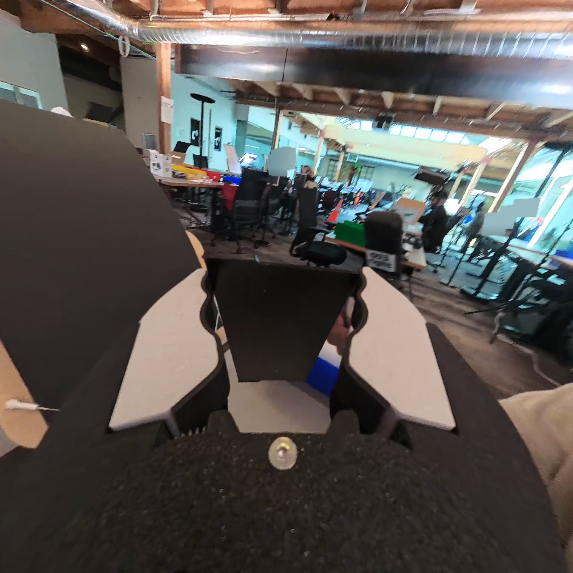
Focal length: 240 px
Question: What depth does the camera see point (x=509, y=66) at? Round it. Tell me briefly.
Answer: Roughly 9 feet from the viewpoint.

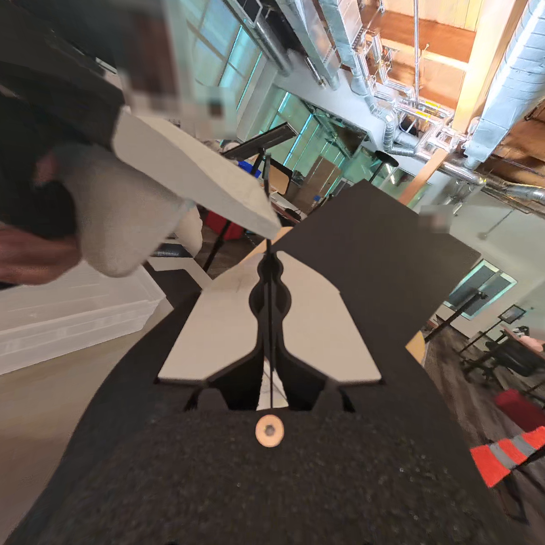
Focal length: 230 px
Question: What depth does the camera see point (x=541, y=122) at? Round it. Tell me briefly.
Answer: Roughly 11 feet from the viewpoint.

